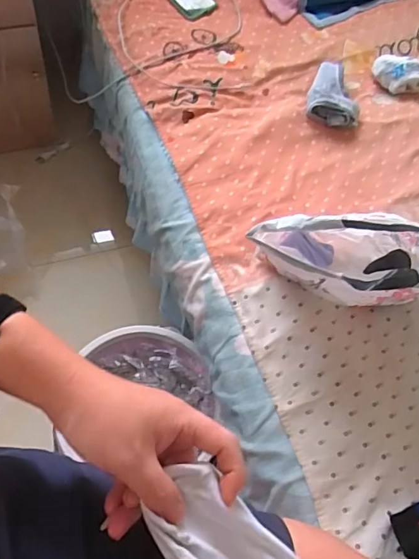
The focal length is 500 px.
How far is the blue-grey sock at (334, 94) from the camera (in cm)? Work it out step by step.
Opposite edges: (331, 61), (331, 127)
True size ≈ 11.3 cm
Size in pixels = 127 − 61 = 66 px
Depth = focal length × true size / size in pixels = 500 × 11.3 / 66 = 85.6 cm
